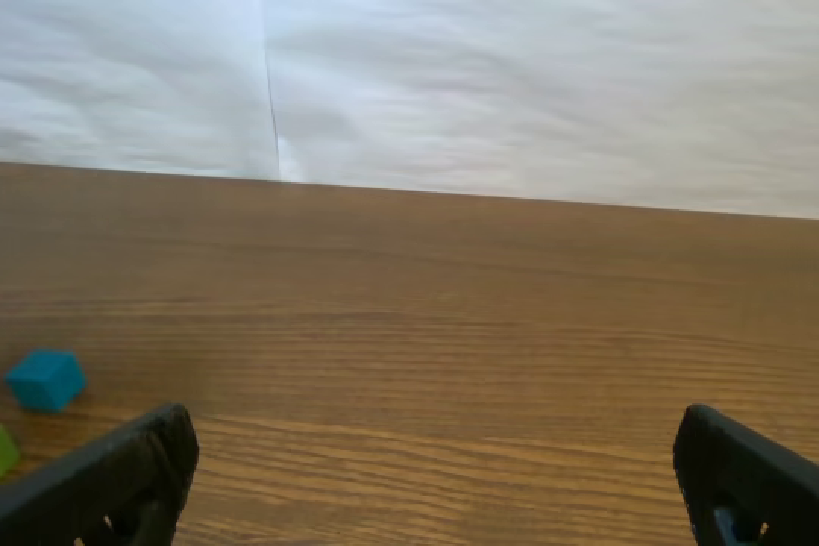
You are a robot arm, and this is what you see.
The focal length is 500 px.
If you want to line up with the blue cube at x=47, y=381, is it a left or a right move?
left
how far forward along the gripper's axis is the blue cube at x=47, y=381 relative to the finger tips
approx. 15.9 cm
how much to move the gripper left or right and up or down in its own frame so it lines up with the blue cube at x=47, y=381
left 24.1 cm, down 12.5 cm
